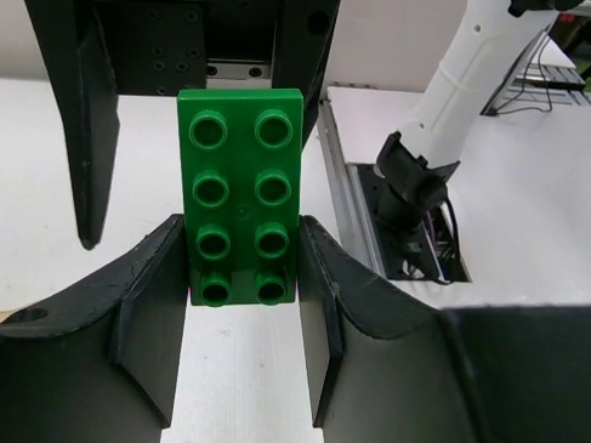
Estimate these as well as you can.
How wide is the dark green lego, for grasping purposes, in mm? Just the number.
30

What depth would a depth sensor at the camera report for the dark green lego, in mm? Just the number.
119

